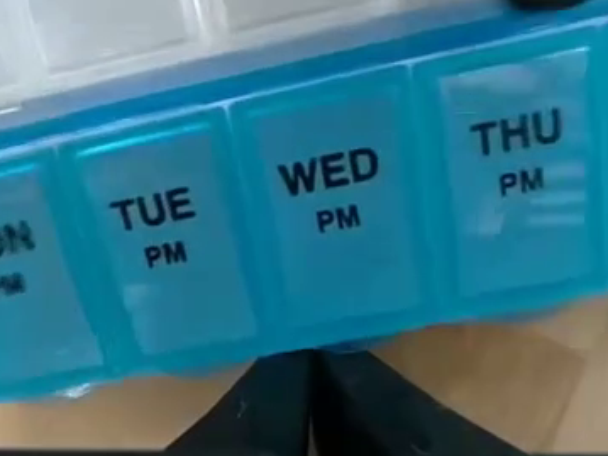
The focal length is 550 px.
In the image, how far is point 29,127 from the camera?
84 millimetres

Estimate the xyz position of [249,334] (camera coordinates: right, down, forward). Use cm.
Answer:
(-0.9, 1.8, 9.2)

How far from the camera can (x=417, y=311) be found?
0.093 m

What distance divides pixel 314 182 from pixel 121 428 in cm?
7.8

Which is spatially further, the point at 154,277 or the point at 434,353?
the point at 434,353

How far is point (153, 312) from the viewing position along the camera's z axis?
90 mm

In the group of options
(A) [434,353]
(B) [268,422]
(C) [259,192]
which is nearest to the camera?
(B) [268,422]

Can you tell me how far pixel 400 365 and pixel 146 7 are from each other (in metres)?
0.087

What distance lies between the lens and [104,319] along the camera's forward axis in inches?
3.55

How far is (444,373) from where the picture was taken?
118 mm

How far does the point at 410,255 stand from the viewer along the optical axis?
9.0 centimetres

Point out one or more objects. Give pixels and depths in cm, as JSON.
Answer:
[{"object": "lids", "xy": [327, 197], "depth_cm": 8.7}]

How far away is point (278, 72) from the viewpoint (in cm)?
8.4

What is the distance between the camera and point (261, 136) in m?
0.084

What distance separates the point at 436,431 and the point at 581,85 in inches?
2.17

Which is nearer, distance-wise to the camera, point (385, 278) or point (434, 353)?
point (385, 278)

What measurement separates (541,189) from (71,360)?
83mm

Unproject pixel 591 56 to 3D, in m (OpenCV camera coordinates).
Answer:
(0.042, -0.025, 0.083)
